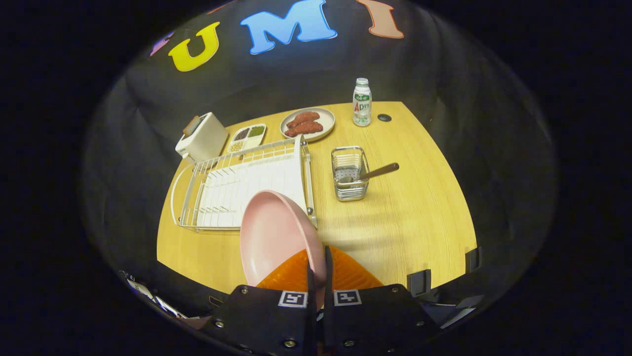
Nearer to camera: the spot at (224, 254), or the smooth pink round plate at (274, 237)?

The smooth pink round plate at (274, 237)

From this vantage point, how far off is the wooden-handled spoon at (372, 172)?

10.8 inches

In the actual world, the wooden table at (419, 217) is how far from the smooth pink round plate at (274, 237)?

11.9 inches

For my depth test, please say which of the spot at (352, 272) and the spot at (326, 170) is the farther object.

The spot at (326, 170)

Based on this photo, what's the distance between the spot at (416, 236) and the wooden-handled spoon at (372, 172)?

7.4 inches

